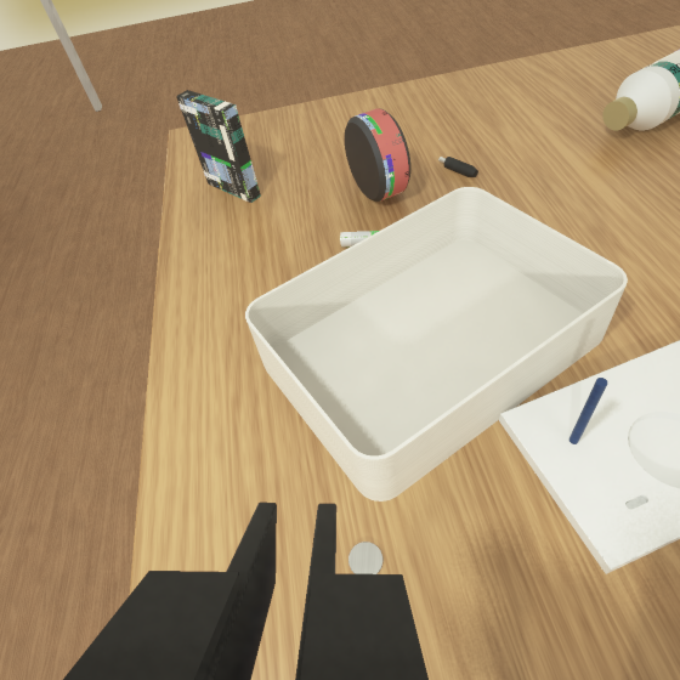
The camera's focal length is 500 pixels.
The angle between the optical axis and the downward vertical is 41°.
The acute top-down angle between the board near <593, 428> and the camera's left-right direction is 21°.
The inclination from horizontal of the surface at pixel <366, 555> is 0°.
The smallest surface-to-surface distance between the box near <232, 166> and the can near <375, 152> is 10.0 cm.
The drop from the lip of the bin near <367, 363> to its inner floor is 5.6 cm.
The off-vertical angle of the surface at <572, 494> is 90°.
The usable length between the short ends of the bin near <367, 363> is 22.6 cm.
